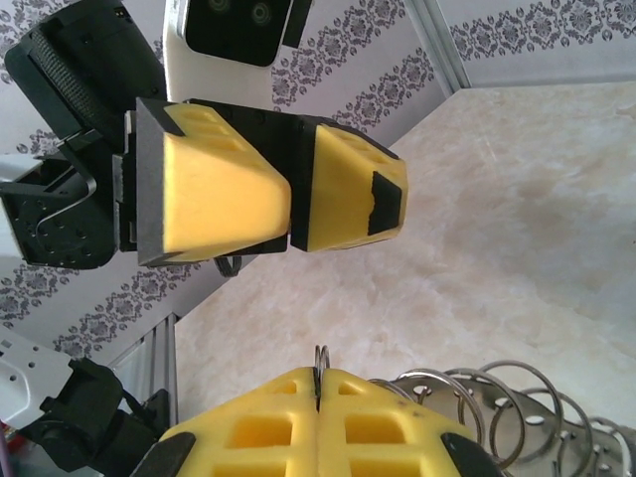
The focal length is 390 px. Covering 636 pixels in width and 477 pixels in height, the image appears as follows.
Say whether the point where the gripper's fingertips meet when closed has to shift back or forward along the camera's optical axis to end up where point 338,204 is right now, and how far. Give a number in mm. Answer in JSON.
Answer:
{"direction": "forward", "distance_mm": 65}

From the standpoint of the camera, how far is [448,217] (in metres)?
0.49

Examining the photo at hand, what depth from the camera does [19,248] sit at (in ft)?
0.80

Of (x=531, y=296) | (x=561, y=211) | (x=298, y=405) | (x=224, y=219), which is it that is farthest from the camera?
(x=561, y=211)

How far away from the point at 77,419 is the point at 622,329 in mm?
486

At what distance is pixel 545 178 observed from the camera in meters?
0.44

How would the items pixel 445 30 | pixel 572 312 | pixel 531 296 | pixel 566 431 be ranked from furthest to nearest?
pixel 445 30
pixel 531 296
pixel 572 312
pixel 566 431

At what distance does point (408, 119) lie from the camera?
31.37 inches

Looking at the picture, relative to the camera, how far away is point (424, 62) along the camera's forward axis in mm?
771

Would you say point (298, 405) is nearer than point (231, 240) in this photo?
Yes

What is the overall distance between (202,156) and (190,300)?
2.292 ft

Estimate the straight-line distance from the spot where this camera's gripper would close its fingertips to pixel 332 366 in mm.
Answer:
334

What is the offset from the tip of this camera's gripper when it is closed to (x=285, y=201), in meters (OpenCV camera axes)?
(-0.009, -0.046, 0.012)

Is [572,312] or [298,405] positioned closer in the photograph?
[298,405]

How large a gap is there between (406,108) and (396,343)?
55.5cm

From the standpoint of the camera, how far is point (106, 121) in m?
0.21

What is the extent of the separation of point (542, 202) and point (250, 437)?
1.418 feet

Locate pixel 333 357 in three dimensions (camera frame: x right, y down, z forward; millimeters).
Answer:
(16, 124, 422)

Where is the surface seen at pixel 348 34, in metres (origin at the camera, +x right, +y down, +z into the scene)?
(0.055, -0.378, 0.705)

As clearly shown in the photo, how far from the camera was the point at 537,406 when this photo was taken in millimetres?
261

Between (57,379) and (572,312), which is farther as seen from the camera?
(57,379)

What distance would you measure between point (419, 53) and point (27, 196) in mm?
734

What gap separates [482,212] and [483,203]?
0.02 metres

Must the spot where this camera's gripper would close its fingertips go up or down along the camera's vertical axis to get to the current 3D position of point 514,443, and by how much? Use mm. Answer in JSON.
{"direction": "down", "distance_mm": 95}

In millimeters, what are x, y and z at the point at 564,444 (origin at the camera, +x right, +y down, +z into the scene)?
(154, 126, 241)

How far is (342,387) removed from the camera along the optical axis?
0.08 meters

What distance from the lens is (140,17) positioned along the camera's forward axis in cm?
58.3
